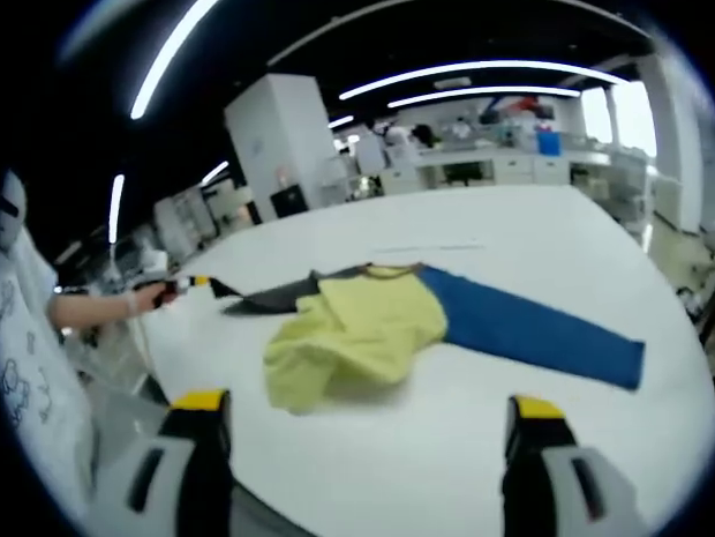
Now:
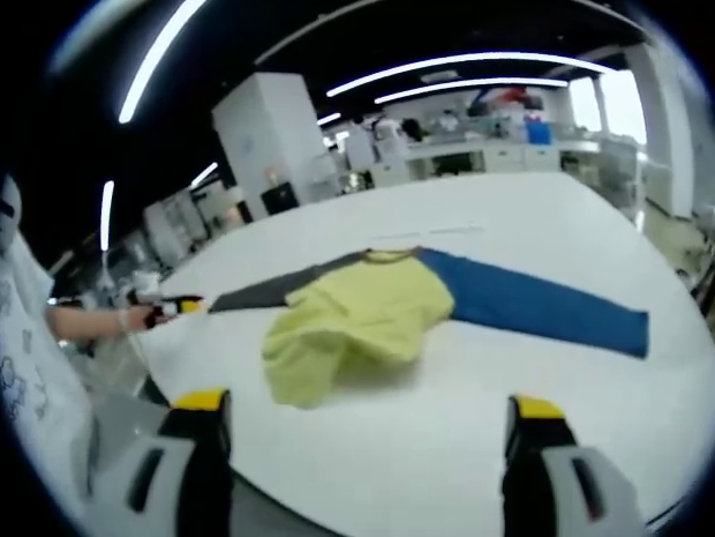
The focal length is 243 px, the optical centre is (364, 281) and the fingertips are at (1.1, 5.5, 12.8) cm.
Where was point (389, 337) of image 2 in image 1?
[377, 357]
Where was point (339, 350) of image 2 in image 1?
[329, 366]
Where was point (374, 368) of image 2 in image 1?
[363, 385]
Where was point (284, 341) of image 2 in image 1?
[282, 350]
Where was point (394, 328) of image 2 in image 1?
[385, 348]
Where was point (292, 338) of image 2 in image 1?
[288, 349]
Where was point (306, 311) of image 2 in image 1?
[310, 320]
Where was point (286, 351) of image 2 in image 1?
[283, 360]
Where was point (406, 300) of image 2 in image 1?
[401, 319]
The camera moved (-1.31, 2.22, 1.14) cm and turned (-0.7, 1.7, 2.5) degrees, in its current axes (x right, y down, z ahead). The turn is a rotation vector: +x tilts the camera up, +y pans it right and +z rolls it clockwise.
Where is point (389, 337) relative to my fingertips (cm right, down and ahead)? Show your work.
In image 1: (377, 357)
Lens distortion: too large to triangulate
Estimated depth ≈ 26.1 cm
Right of the camera ≈ 2.8 cm
Down from the camera ≈ 6.2 cm
From the fingertips = (right, down, depth) − fingertips = (2.8, 6.2, 26.1) − (1.1, 5.5, 12.8) = (1.7, 0.7, 13.3) cm
Would closing now pinch that exact spot? no
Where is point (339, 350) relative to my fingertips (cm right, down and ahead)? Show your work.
In image 1: (329, 366)
Lens distortion: too large to triangulate
Estimated depth ≈ 27.0 cm
Right of the camera ≈ -2.9 cm
Down from the camera ≈ 8.0 cm
From the fingertips = (right, down, depth) − fingertips = (-2.9, 8.0, 27.0) − (1.1, 5.5, 12.8) = (-4.0, 2.5, 14.2) cm
Would closing now pinch that exact spot? no
